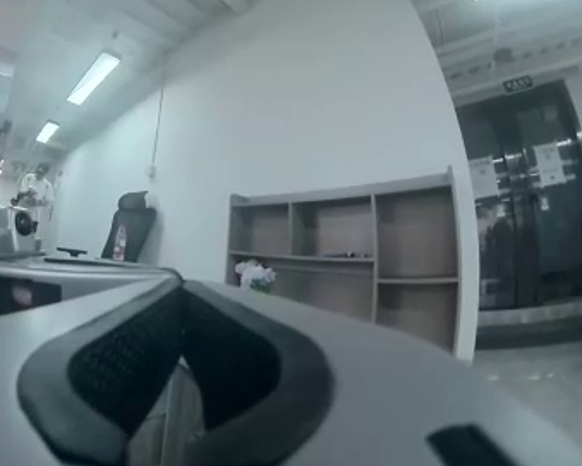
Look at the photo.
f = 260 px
range to the surface at (220,90) - 1463 mm.
the surface at (81,241) rearward offset from the surface at (265,250) - 1096 mm.
the surface at (237,248) range from camera - 1189 mm.
the surface at (424,33) distance from viewpoint - 926 mm.
front-most of the surface at (387,164), the surface at (174,134) - The surface at (387,164).
